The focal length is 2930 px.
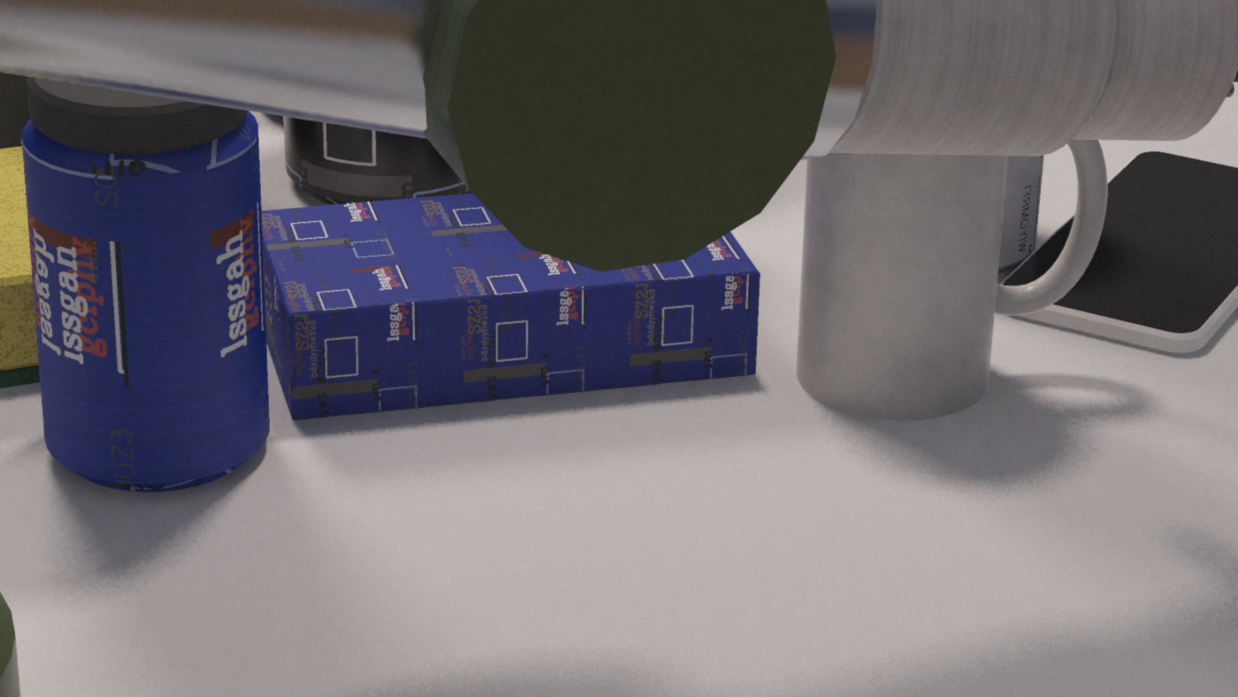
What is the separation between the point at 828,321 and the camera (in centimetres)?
97.0

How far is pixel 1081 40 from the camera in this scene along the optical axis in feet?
2.601

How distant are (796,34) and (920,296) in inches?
9.26

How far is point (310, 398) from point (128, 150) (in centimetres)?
13.0

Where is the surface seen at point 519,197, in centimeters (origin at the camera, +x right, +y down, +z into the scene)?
(-2.5, -3.7, 72.5)

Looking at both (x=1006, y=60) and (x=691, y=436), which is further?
(x=691, y=436)

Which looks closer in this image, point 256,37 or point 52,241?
point 256,37

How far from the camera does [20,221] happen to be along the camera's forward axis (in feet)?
3.306

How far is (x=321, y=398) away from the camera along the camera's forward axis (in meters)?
0.964

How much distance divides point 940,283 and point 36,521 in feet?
0.977

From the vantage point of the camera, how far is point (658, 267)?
985mm

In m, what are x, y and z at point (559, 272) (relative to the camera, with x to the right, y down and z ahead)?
(-0.020, -0.025, 0.980)

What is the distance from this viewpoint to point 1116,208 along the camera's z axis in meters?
1.116

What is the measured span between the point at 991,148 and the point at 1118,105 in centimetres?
3.8

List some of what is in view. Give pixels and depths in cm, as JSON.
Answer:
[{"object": "phone", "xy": [1152, 257], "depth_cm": 107.5}, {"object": "box", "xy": [483, 311], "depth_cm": 96.5}]

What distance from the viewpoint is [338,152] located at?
1.105m

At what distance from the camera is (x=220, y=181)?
34.67 inches

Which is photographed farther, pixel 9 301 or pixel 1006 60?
pixel 9 301
